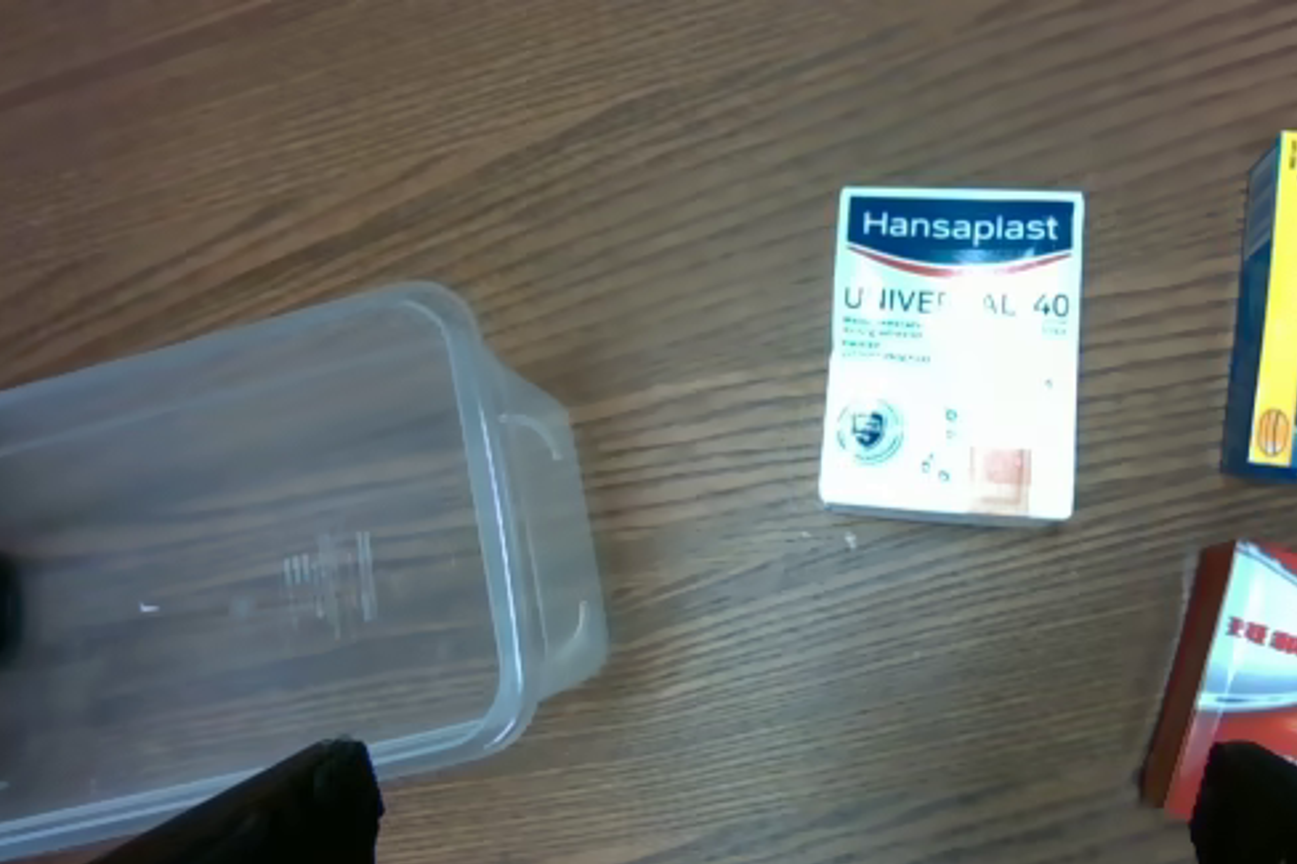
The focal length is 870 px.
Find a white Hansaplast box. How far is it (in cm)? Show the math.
Location: (955, 346)
Edges: (945, 520), (958, 191)
Span in pixels = sqrt((958 - 945)^2 + (520 - 191)^2) = 329 px
Physical span: about 10.9 cm
Depth = focal length * physical span / span in pixels = 870 * 10.9 / 329 = 28.8 cm
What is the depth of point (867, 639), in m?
0.31
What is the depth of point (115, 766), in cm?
34.5
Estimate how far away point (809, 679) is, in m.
0.31
